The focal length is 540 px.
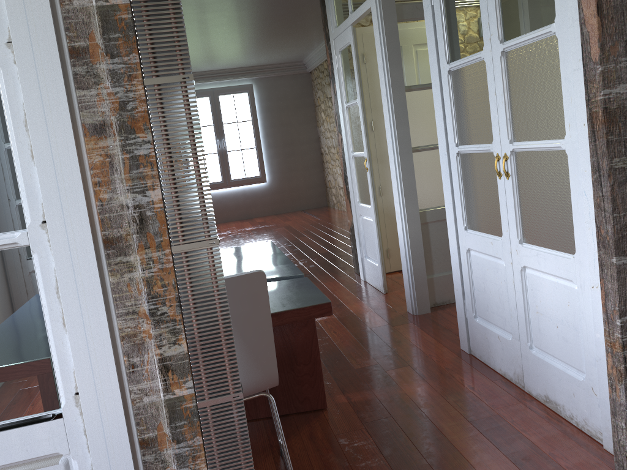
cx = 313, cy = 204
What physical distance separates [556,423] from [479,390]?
432 millimetres

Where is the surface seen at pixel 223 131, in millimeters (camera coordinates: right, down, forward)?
(-1775, -1442, 10728)

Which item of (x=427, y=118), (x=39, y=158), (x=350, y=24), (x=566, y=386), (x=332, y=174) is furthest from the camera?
(x=332, y=174)

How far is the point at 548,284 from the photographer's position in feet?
7.51

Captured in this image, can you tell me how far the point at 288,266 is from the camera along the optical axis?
2.94 meters

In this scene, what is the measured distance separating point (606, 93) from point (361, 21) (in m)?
3.75

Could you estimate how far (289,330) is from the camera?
8.59ft

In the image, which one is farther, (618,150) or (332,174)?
(332,174)

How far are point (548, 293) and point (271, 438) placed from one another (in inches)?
54.5

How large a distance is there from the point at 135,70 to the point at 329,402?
2.02 m

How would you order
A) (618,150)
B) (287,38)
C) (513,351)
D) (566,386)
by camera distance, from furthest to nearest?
(287,38)
(513,351)
(566,386)
(618,150)

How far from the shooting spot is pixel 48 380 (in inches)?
52.0

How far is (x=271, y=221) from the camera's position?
10.1 meters

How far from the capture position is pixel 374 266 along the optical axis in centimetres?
463

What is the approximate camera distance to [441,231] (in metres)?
3.97

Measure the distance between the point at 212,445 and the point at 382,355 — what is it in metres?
2.01

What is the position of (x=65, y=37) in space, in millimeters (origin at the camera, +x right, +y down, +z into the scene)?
(-577, -388, 1259)

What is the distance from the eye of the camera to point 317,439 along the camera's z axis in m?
2.41

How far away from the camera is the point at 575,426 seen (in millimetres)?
2234

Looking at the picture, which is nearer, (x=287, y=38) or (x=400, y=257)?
(x=400, y=257)

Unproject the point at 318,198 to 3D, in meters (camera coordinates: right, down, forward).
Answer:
(0.11, -0.13, 11.37)

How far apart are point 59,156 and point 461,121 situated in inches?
81.8

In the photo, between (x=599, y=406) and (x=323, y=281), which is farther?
(x=323, y=281)
